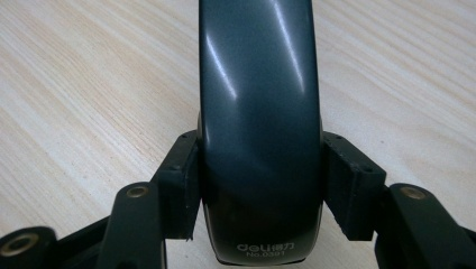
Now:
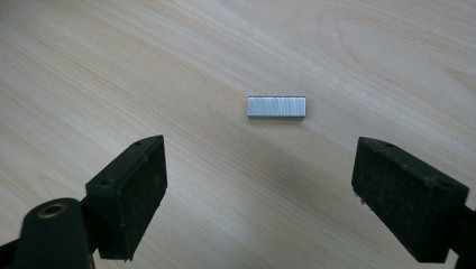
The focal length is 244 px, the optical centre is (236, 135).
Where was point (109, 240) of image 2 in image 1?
on the gripper
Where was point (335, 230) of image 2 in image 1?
out of view
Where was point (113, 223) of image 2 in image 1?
on the gripper
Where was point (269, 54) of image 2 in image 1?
out of view
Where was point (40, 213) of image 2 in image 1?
on the gripper
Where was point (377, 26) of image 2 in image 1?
out of view
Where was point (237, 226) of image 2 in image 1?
out of view
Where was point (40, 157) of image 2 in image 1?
out of view
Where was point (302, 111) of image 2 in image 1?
out of view
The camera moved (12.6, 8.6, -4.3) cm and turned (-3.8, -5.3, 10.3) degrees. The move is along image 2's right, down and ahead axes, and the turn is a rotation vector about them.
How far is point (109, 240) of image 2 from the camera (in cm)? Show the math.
In image 1: it moves with the camera, so can't triangulate
Estimated depth ≈ 6.6 cm
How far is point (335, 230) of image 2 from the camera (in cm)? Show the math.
In image 1: out of view, so can't triangulate
Estimated depth ≈ 14.0 cm
